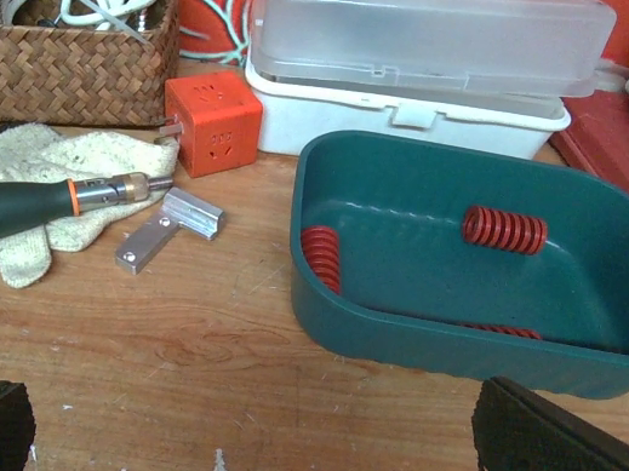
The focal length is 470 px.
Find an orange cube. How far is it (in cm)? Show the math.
Position in the image: (212, 121)
Endpoints: (207, 72), (222, 171)
Apparent size = √((222 − 207)² + (171 − 72)²) = 100 px
True size ≈ 7.9 cm
Distance from the camera = focal length × true size / apparent size = 470 × 7.9 / 100 = 37.1 cm
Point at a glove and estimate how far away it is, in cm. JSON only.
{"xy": [70, 170], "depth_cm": 35.4}
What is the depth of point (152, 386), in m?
0.265
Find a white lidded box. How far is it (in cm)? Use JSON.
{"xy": [434, 49], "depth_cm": 34.2}
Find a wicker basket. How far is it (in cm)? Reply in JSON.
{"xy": [10, 55], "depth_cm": 35.1}
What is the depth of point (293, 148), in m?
0.407
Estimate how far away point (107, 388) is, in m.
0.261
